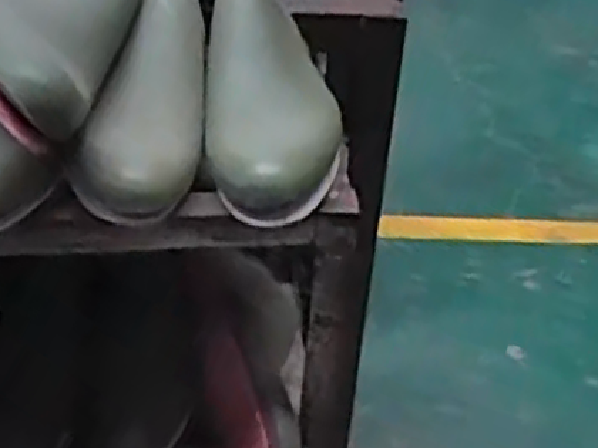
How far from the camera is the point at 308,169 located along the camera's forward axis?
23.38 inches

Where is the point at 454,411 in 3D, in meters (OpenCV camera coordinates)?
(0.325, 0.394, 2.019)

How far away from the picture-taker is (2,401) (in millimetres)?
759

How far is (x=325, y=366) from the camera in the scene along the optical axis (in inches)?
27.29

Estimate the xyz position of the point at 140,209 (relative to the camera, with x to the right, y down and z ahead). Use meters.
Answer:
(-0.095, -0.009, 0.569)

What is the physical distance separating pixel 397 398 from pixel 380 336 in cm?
16.2

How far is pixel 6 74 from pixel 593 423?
171.5 centimetres

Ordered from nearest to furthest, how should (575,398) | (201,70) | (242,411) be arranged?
(201,70), (242,411), (575,398)

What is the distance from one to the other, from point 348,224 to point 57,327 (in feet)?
0.858

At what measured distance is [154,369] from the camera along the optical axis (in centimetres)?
74.9

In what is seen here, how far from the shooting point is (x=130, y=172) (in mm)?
576

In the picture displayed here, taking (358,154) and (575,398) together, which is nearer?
(358,154)

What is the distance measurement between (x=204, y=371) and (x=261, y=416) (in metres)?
0.061

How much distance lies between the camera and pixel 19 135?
1.728 feet

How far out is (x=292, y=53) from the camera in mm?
732

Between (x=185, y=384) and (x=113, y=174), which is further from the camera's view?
(x=185, y=384)

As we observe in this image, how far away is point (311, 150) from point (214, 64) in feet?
0.321

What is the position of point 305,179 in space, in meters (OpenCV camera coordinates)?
(0.004, -0.027, 0.591)

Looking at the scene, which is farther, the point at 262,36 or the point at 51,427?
the point at 51,427

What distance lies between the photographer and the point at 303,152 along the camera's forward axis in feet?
1.961

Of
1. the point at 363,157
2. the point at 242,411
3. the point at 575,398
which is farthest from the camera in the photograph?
the point at 575,398

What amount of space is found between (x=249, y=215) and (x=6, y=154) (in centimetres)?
15.0

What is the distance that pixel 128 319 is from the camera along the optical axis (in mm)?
735
